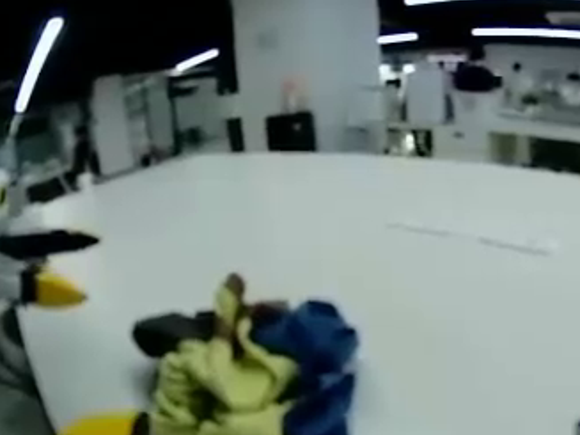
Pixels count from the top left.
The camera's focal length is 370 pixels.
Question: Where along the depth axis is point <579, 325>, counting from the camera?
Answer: Close to 0.277 m.

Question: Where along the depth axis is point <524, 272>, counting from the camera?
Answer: Close to 0.400 m.

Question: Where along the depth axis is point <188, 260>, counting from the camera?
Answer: Close to 0.593 m.

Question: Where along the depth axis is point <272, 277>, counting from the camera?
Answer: Close to 0.491 m.

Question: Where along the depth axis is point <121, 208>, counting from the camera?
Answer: Close to 1.061 m.

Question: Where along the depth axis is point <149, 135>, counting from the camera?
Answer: Close to 5.842 m.

